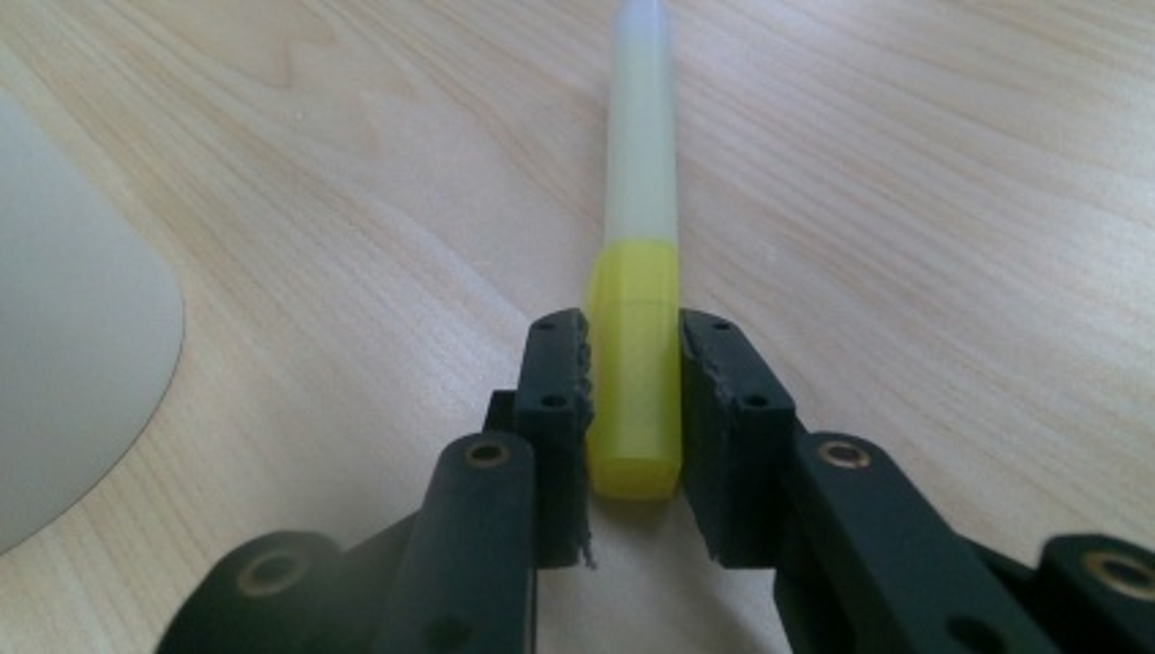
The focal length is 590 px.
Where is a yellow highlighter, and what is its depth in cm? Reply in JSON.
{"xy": [630, 303], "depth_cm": 9.4}
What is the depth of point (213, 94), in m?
0.167
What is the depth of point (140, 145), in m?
0.157
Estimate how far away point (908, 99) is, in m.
0.161
